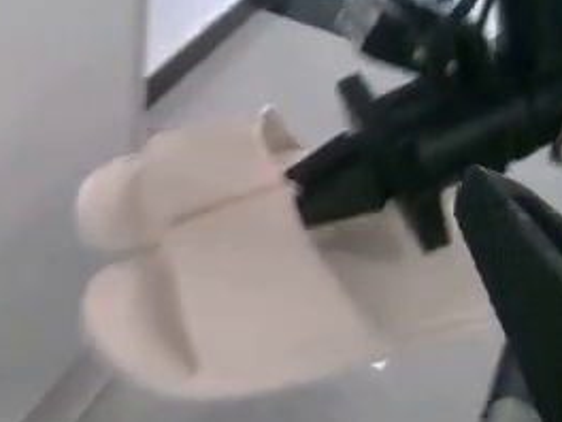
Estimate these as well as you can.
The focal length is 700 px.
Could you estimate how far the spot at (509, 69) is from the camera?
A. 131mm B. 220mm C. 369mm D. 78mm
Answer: C
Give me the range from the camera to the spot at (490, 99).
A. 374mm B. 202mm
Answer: A
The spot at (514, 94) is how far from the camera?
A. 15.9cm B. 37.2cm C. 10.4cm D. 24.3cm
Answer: B
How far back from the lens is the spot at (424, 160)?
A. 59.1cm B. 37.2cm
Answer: B
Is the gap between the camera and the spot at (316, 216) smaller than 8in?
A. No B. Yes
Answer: A
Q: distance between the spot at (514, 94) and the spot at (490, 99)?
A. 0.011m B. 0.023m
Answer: A
